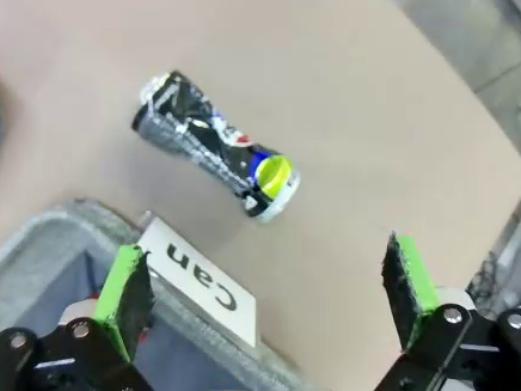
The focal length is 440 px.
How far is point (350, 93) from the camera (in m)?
0.394
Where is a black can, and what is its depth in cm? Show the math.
Pixel: (215, 146)
Edges: (143, 90), (286, 206)
Apparent size = sqrt((286 - 143)^2 + (206 - 90)^2) = 184 px
Actual size: about 13.4 cm
Distance from the camera = focal length * actual size / apparent size = 440 * 13.4 / 184 = 32.0 cm
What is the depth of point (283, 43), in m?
0.381
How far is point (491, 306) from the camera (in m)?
1.319
